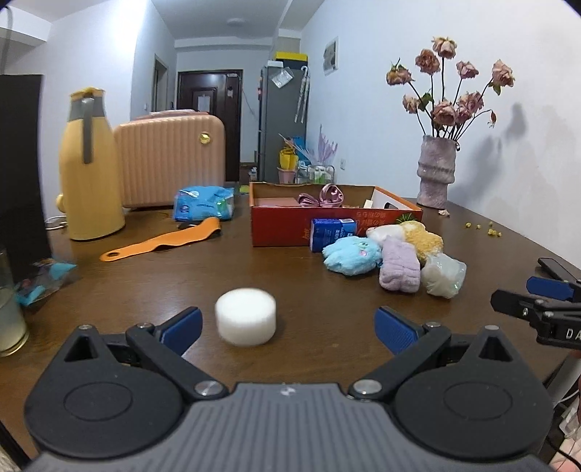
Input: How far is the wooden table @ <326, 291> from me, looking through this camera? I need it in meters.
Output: approx. 0.336 meters
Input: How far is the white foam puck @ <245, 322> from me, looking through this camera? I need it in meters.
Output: approx. 0.230 meters
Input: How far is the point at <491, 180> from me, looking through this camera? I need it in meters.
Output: approx. 0.735 meters
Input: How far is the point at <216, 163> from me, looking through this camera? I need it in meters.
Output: approx. 0.624 meters
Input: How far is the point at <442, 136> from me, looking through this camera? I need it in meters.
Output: approx. 0.714 meters
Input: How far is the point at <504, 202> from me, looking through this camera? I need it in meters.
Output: approx. 0.687 meters
